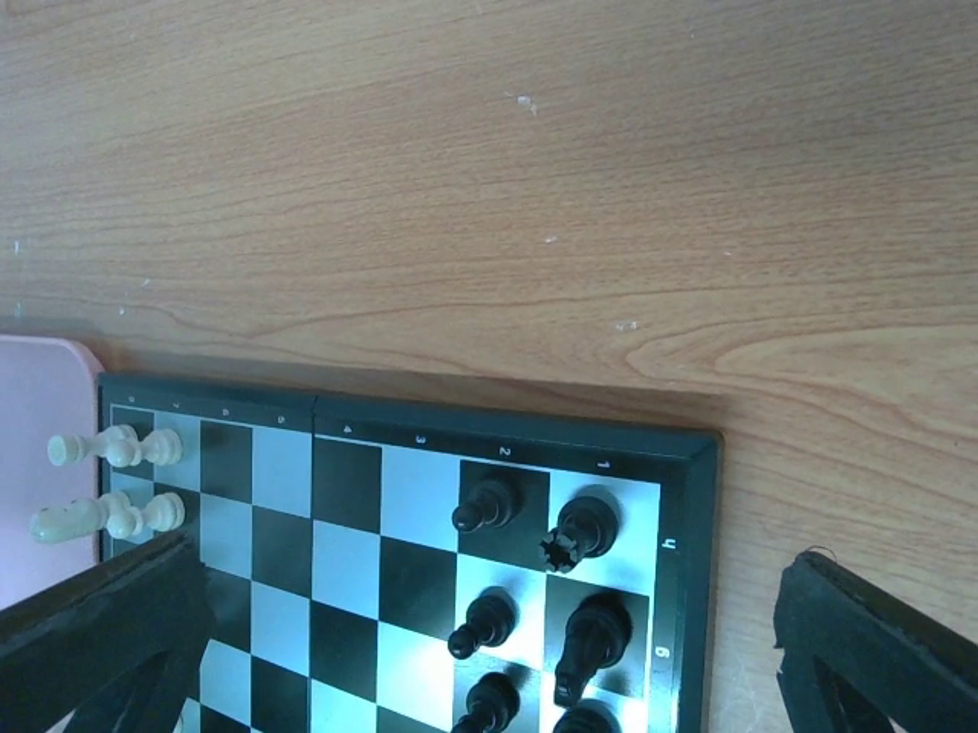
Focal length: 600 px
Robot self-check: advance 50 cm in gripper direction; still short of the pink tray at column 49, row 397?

No

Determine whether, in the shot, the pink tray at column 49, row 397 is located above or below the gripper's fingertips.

Above

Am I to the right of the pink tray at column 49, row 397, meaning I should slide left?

Yes

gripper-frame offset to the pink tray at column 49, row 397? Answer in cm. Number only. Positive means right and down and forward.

-24.9, 8.7, 21.3

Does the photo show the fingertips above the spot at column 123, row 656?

Yes

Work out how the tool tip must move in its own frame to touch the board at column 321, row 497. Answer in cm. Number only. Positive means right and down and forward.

-6.6, 7.1, 10.9

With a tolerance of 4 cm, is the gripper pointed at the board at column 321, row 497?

No

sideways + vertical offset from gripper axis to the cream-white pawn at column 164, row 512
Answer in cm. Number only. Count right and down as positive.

-14.3, 9.6

